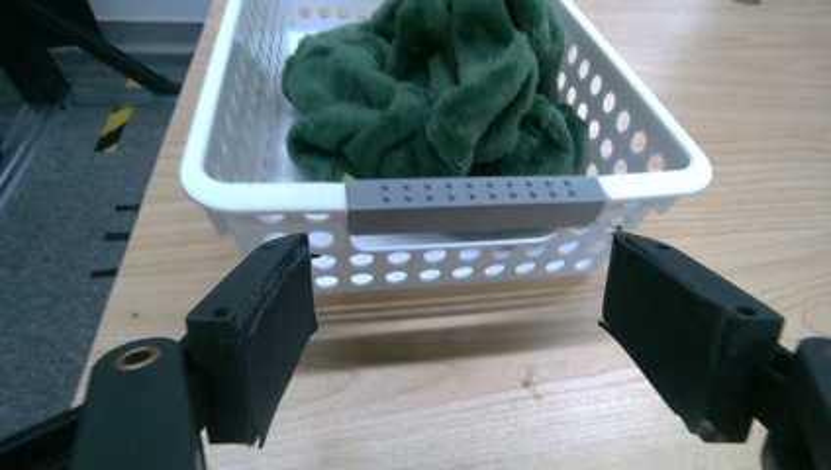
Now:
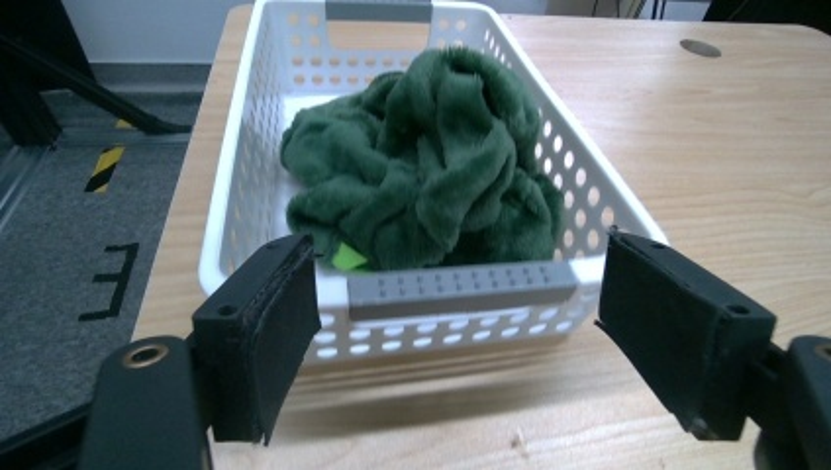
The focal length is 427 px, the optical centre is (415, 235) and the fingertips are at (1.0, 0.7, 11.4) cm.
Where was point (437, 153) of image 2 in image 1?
[451, 71]
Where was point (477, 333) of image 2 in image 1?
[489, 268]
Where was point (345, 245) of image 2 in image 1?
[349, 175]
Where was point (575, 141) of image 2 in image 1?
[604, 63]
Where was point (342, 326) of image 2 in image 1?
[341, 248]
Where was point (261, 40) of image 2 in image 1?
out of view
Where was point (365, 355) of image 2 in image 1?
[368, 287]
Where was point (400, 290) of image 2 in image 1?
[406, 197]
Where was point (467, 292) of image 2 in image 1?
[481, 202]
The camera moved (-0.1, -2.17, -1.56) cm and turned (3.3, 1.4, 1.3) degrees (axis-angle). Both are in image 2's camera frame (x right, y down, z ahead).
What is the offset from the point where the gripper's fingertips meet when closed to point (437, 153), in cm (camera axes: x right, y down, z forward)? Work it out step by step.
Same point in image 1: (451, 71)
Lens distortion: small
Corrected for the turn = (451, 71) rotated by (-3.3, -1.4, -1.3) degrees = (437, 98)
Shift in y = 98 - 153 = -55 px
Pixels from centre = 98 - 235 = -137 px
Depth = (focal length × move down - pixels from centre × move ahead) / shift = (427 × (-2.17) - (-137) × (-1.56)) / (-55) = (-926.59 - 213.72) / (-55) = -1140.31 / (-55) = 20.7 cm
Right of the camera = (x - centre x) × depth / focal length = (437 - 415) × 20.7 / 427 = 1.1 cm
Down from the camera = (y - centre y) × depth / focal length = (153 - 235) × 20.7 / 427 = -4.0 cm
From the fingertips = (right, down, depth) - fingertips = (1.1, -4.0, 20.7) - (1.0, 0.7, 11.4) = (0.1, -4.7, 9.3) cm
Between the fingers? no
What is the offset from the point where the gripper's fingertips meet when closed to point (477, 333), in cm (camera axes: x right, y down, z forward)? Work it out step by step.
Same point in image 1: (489, 268)
Lens distortion: small
Corrected for the turn = (489, 268) rotated by (-3.3, -1.4, -1.3) degrees = (480, 291)
Shift in y = 291 - 333 = -42 px
Pixels from centre = 291 - 235 = 56 px
Depth = (focal length × move down - pixels from centre × move ahead) / shift = (427 × (-2.17) - 56 × (-1.56)) / (-42) = (-926.59 - (-87.36)) / (-42) = -839.23 / (-42) = 20.0 cm
Right of the camera = (x - centre x) × depth / focal length = (477 - 415) × 20.0 / 427 = 2.9 cm
Down from the camera = (y - centre y) × depth / focal length = (333 - 235) × 20.0 / 427 = 4.6 cm
From the fingertips = (right, down, depth) - fingertips = (2.9, 4.6, 20.0) - (1.0, 0.7, 11.4) = (1.9, 3.9, 8.6) cm
Between the fingers? no
